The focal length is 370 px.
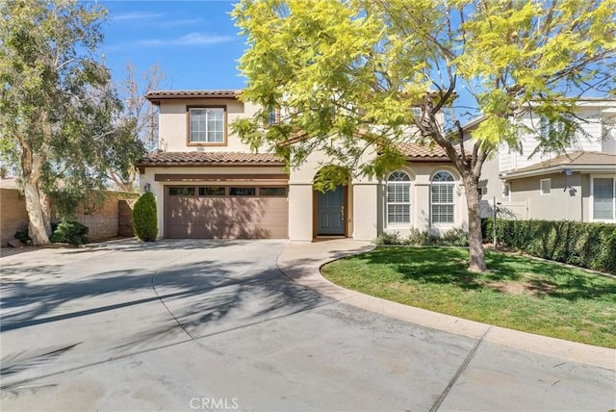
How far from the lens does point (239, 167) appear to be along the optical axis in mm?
15977

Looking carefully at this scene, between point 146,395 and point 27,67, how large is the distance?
11.7 metres

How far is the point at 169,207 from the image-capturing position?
16.5m

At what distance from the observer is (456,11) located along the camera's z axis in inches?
302

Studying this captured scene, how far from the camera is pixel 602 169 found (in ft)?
44.8

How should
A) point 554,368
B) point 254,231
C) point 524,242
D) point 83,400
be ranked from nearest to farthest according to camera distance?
point 83,400
point 554,368
point 524,242
point 254,231

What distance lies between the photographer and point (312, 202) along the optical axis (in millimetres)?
14859

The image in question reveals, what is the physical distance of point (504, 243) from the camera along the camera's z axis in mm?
14242

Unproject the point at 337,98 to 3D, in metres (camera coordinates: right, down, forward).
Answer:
(0.58, -2.12, 7.28)

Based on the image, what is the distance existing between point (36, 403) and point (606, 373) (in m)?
5.76

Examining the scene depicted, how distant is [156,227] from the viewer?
51.5 ft

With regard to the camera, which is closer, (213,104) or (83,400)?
(83,400)

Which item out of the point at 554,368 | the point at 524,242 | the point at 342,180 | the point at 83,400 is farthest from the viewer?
the point at 524,242

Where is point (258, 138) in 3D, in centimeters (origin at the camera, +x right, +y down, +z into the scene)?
(-109, -149, 812)

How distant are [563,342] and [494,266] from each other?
4857 millimetres

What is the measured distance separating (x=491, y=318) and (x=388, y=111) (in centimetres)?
376

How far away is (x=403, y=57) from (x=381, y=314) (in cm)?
449

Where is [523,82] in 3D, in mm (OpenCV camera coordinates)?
(3222, -1852, 5520)

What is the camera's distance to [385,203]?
50.2ft

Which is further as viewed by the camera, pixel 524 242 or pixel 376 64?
pixel 524 242

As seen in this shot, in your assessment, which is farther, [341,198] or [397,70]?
[341,198]

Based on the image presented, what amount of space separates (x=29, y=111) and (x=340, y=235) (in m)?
12.0

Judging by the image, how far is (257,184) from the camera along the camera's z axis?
16250 millimetres
